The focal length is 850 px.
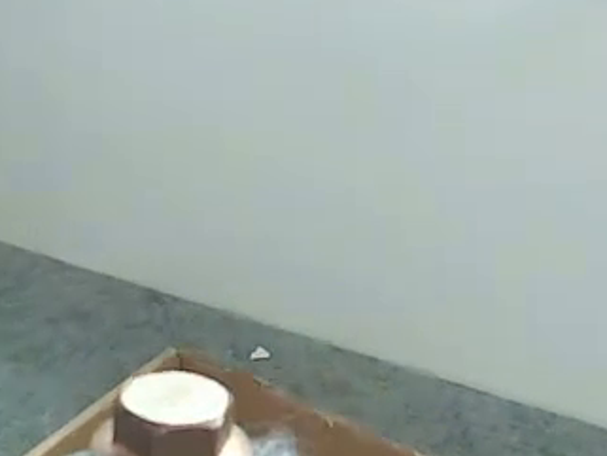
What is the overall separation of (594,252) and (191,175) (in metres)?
0.202

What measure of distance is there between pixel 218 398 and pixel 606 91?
307mm

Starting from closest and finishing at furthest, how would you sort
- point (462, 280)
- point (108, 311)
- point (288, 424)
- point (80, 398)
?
point (288, 424), point (80, 398), point (462, 280), point (108, 311)

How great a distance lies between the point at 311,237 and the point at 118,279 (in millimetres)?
130

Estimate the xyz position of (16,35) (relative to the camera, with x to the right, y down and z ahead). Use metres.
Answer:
(-0.155, -0.104, 0.461)

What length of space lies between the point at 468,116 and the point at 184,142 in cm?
14.6

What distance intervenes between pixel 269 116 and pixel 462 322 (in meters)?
0.141

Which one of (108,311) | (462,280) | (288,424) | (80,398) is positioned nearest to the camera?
(288,424)

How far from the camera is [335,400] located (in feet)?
1.384

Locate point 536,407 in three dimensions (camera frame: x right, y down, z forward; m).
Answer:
(0.117, 0.091, 0.439)

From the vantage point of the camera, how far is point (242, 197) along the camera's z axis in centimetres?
45.2

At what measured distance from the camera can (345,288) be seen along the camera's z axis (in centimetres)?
45.1

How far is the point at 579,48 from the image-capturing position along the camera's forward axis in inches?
14.56

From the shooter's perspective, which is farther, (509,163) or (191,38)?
(191,38)

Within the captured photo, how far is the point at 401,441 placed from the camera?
0.400 m

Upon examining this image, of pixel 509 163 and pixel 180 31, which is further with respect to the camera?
pixel 180 31

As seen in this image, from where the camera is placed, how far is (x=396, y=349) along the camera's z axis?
0.455 metres

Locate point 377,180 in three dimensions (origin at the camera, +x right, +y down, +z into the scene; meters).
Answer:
(0.035, -0.022, 0.422)

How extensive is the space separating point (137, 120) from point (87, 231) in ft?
0.267

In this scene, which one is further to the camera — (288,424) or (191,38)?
(191,38)

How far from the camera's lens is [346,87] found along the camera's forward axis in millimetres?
410

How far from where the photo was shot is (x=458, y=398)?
437 mm

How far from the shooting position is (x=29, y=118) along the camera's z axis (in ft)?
1.572
